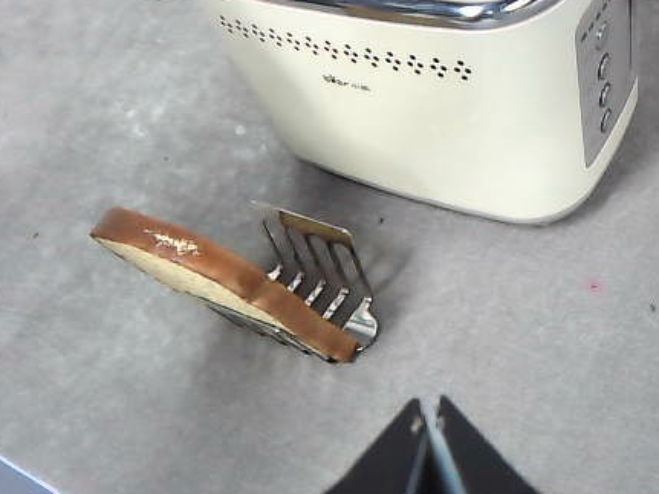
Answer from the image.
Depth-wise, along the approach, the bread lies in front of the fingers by 20.6 cm.
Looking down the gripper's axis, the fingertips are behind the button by 29.1 cm.
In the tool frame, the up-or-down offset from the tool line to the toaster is 3.6 cm up.
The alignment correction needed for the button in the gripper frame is 9.5 cm right and 4.5 cm up.
